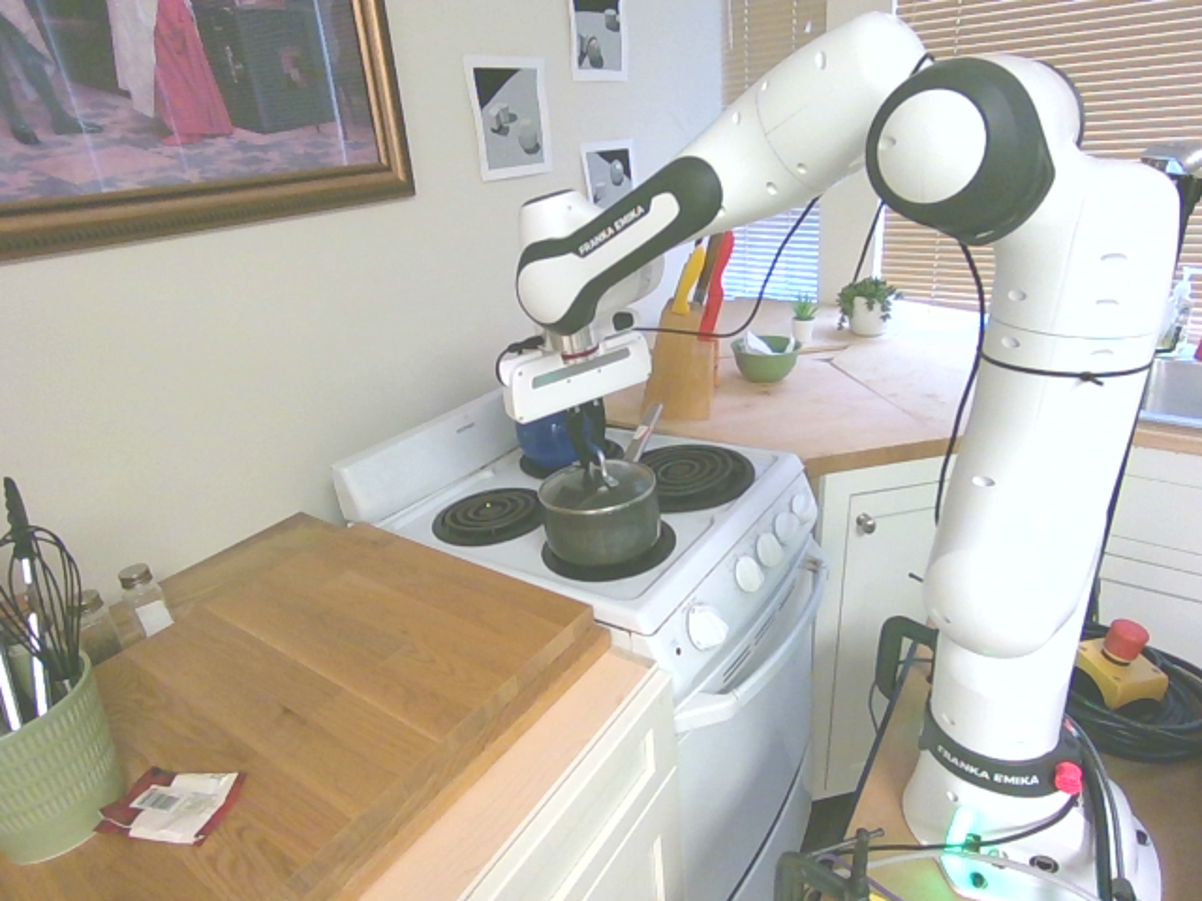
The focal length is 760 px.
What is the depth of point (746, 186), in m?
0.64
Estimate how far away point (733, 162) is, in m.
0.64
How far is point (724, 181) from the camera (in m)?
0.64
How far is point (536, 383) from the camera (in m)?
0.92
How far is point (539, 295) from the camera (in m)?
0.76
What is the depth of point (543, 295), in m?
0.76
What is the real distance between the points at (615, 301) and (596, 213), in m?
0.11
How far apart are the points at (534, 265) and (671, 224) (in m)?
0.16
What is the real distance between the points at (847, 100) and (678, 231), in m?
0.17
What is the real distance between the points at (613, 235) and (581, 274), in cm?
5.4
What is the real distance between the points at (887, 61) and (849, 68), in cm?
2.6
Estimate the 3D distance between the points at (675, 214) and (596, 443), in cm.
39.7
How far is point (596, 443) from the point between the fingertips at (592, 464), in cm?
3.5
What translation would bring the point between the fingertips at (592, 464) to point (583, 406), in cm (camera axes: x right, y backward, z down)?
-1.1, 4.8, -7.5
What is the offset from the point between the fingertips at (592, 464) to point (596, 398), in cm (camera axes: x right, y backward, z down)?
0.5, 4.2, -8.5
